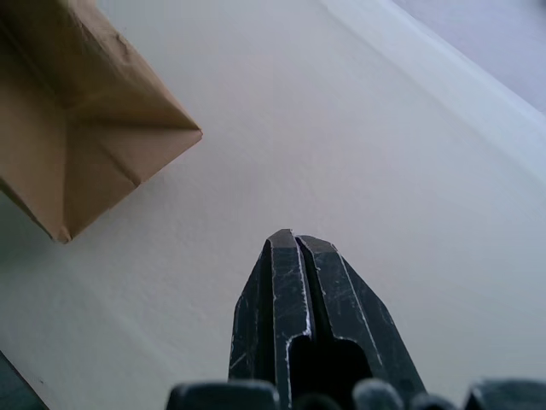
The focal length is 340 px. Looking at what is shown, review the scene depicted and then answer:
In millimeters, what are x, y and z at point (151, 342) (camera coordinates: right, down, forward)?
(-64, 75, 184)

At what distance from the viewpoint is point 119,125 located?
0.535 ft

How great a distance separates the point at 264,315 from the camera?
0.063 metres

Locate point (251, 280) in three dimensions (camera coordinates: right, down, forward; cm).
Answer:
(-0.4, 1.7, 7.6)

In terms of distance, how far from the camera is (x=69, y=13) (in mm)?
122

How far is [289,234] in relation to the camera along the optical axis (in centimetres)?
8.7

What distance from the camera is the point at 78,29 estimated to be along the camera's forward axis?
0.128 metres

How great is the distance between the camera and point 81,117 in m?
0.157

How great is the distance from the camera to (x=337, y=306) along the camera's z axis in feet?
0.205

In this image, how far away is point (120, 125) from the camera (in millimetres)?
163

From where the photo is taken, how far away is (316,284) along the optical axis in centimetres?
6.8

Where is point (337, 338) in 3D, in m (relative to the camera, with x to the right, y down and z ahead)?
(0.012, 0.023, 0.058)
